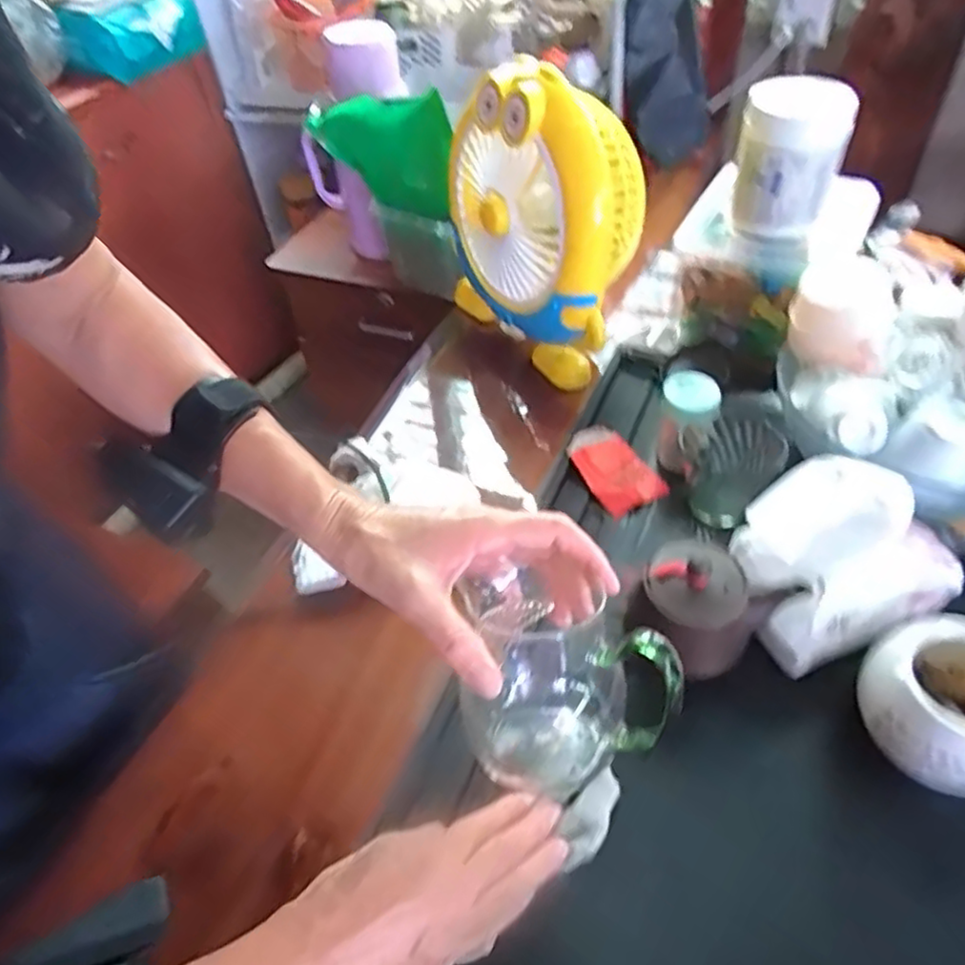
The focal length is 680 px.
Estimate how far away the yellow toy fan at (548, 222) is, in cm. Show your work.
Opposite edges: (555, 67), (557, 388)
True size ≈ 31.7 cm
Size in the image = √((557 - 555)² + (388 - 67)²) = 321 px
Distance from the camera = focal length · true size / size in the image = 680 · 31.7 / 321 = 67.2 cm
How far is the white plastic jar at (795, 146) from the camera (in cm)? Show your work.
Opposite edges: (809, 75), (770, 237)
True size ≈ 14.8 cm
Size in the image = √((809 - 770)² + (237 - 75)²) = 167 px
Distance from the camera = focal length · true size / size in the image = 680 · 14.8 / 167 = 60.3 cm
